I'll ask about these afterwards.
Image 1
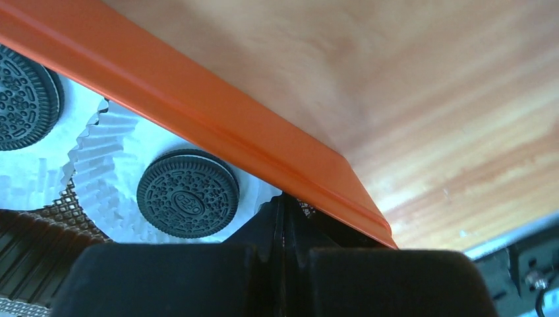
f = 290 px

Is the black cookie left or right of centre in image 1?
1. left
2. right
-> 1. left
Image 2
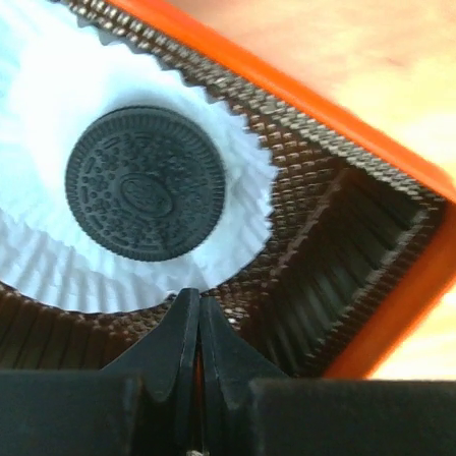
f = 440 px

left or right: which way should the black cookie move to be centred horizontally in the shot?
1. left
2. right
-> 2. right
